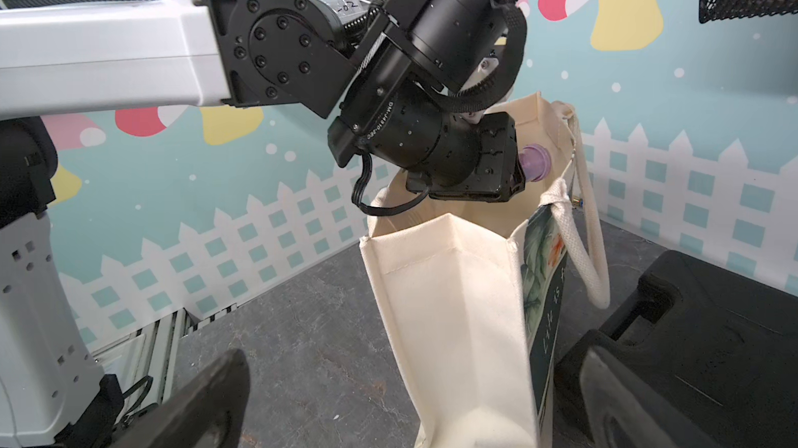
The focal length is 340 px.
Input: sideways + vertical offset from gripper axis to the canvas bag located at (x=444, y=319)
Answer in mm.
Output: Right: 20mm; down: 128mm.
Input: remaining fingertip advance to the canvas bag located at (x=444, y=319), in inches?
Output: 5.4in.
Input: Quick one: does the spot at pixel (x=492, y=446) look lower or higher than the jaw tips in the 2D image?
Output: Lower.
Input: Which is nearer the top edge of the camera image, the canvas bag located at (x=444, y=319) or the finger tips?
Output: The canvas bag located at (x=444, y=319).
